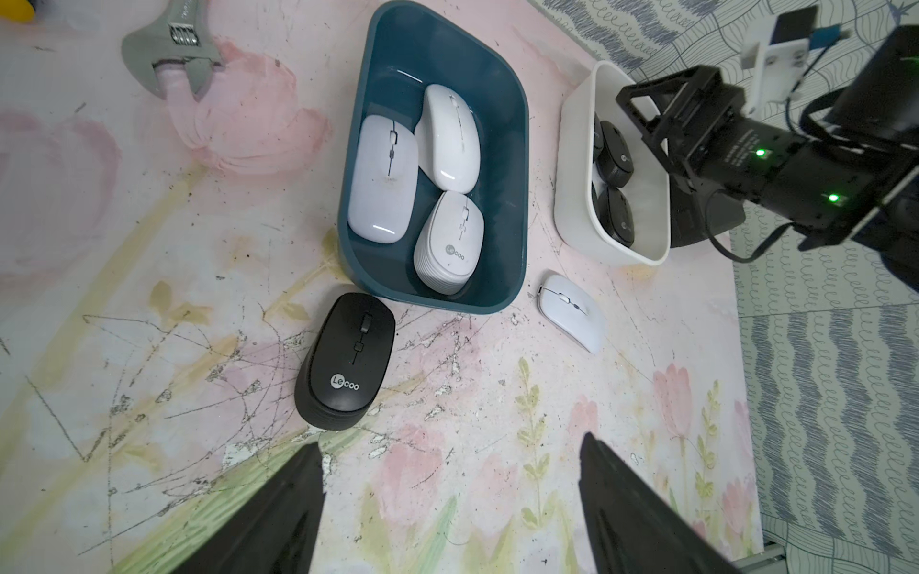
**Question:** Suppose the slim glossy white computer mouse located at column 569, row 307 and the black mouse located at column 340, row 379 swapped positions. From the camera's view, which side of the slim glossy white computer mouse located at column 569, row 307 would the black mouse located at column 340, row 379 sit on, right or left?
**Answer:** right

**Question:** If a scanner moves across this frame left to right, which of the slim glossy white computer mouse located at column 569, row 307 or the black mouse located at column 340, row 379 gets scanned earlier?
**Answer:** the black mouse

